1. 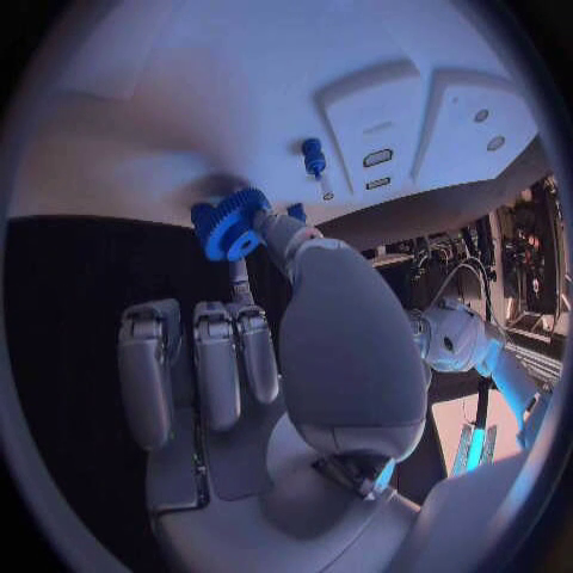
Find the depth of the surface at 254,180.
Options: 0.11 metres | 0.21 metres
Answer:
0.11 metres
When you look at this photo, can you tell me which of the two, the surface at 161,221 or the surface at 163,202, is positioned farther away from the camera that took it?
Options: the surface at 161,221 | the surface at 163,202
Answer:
the surface at 161,221
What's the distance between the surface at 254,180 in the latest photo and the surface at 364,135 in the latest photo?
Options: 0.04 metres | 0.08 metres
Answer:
0.08 metres
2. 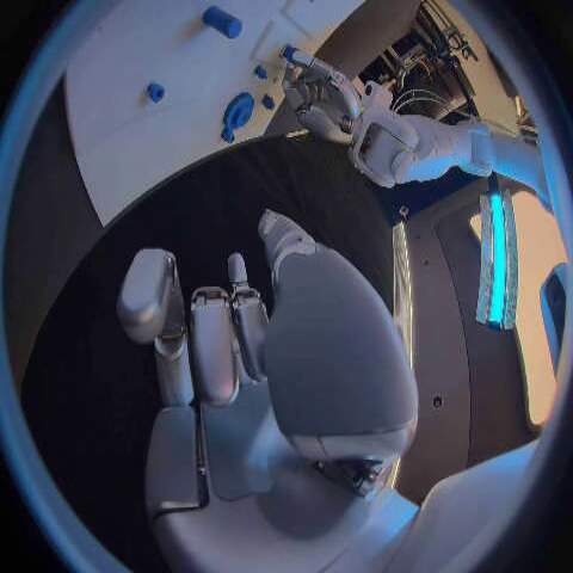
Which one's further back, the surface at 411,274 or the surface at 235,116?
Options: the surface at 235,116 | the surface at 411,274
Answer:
the surface at 411,274
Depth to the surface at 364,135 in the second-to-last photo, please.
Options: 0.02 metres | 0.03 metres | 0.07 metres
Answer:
0.07 metres
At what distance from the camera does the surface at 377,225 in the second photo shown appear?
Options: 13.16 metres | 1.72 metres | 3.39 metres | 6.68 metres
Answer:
1.72 metres
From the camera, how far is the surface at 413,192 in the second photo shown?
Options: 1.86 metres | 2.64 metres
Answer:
1.86 metres
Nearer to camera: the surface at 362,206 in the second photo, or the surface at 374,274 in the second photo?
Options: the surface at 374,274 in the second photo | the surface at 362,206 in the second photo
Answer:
the surface at 374,274 in the second photo
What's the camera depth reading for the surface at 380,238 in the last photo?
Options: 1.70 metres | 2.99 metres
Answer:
1.70 metres
